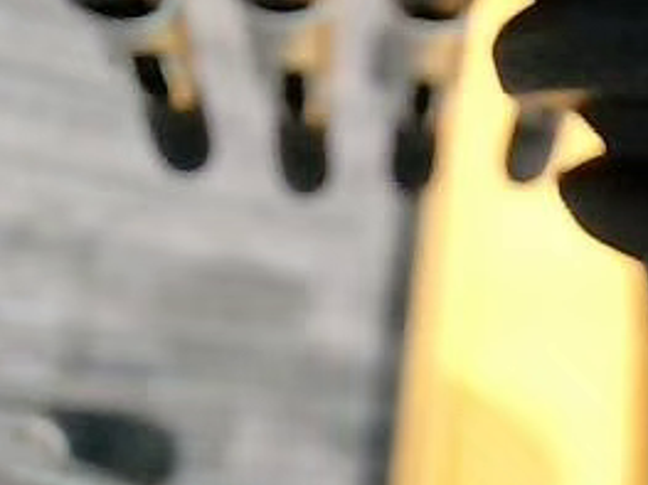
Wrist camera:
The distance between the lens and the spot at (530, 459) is 45 cm.
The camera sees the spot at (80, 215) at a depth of 58 cm.
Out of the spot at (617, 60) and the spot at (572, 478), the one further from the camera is the spot at (572, 478).
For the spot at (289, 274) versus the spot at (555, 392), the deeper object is the spot at (289, 274).
